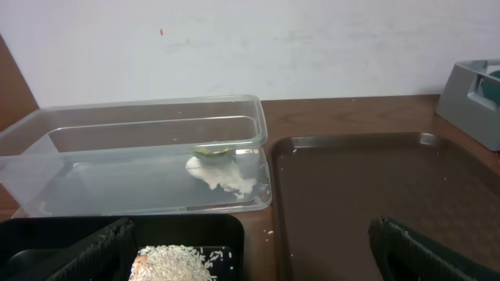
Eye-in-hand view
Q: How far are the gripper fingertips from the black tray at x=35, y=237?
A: 12.1 in
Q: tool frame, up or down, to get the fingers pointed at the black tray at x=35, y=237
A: down
